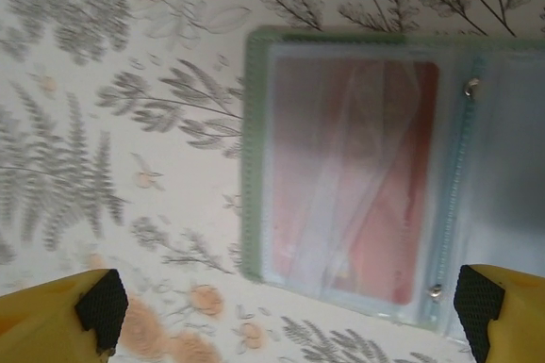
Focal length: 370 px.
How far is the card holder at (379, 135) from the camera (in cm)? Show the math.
Real span ≈ 10.0 cm
Edges: (407, 323), (421, 38)
Span in pixels = sqrt((421 - 407)^2 + (323 - 38)^2) = 285 px
Depth = focal length * real span / span in pixels = 370 * 10.0 / 285 = 13.0 cm
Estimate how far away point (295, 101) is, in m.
0.13
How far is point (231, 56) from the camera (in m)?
0.14
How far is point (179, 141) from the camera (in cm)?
16.4
